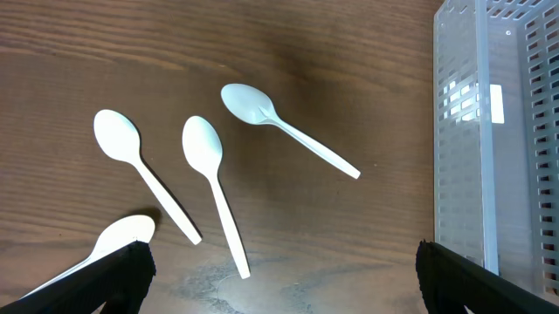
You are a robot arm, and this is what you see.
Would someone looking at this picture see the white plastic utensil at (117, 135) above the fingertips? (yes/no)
Yes.
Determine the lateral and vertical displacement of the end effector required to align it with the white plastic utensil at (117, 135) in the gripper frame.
Left: 16.5 cm; down: 3.3 cm.
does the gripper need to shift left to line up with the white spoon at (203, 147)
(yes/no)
Yes.
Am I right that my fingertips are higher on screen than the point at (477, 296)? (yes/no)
Yes.
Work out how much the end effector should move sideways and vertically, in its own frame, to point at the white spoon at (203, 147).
Left: 7.9 cm; down: 4.5 cm.
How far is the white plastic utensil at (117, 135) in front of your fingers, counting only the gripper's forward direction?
Roughly 19.3 cm.
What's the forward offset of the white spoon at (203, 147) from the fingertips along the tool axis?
Roughly 19.0 cm.
